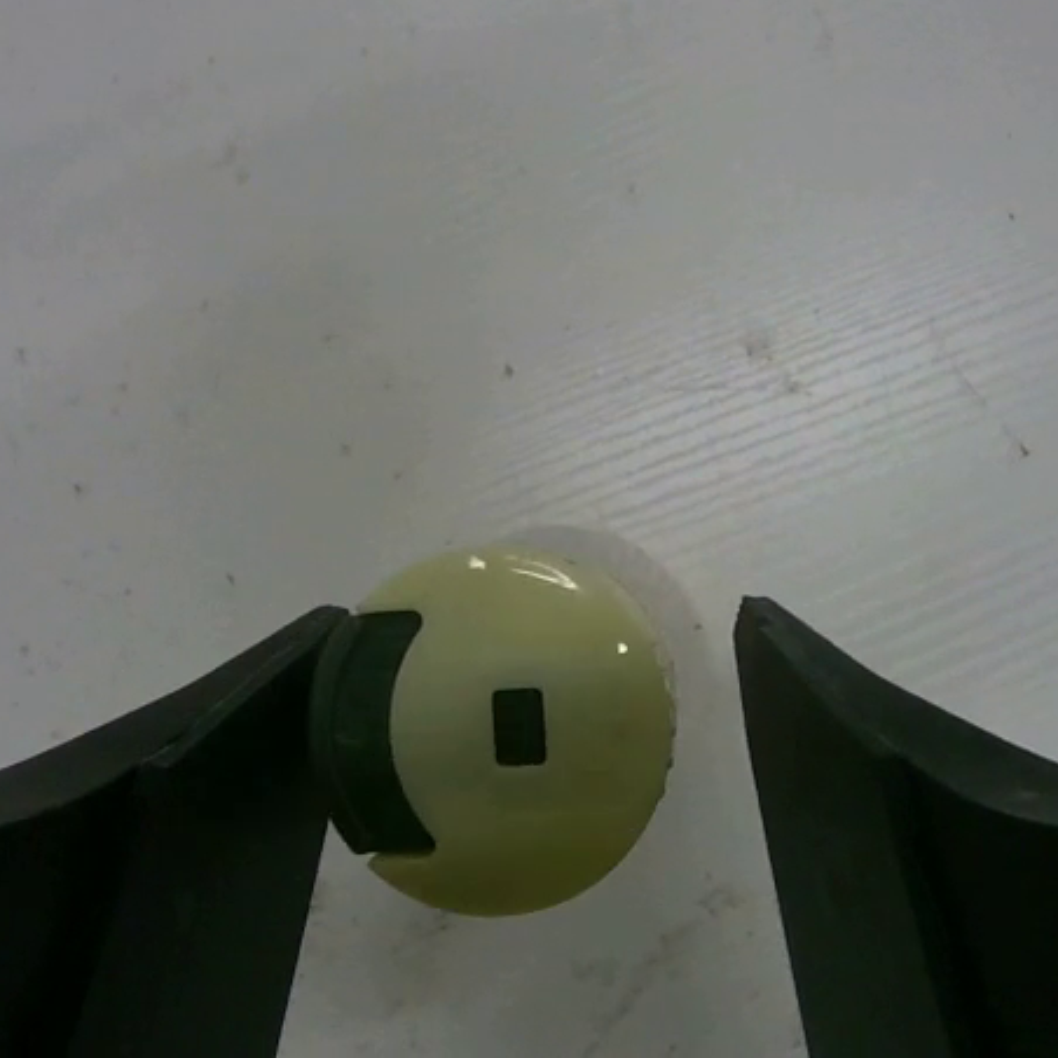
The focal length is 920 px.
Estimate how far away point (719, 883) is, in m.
0.213
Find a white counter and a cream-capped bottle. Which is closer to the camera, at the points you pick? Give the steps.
White counter: pixel (806, 216), depth ≈ 22.7 cm
Cream-capped bottle: pixel (506, 743), depth ≈ 11.6 cm
Compare the depths: 11.6 < 22.7
Closer: cream-capped bottle
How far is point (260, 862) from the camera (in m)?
0.104
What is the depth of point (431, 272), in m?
0.235
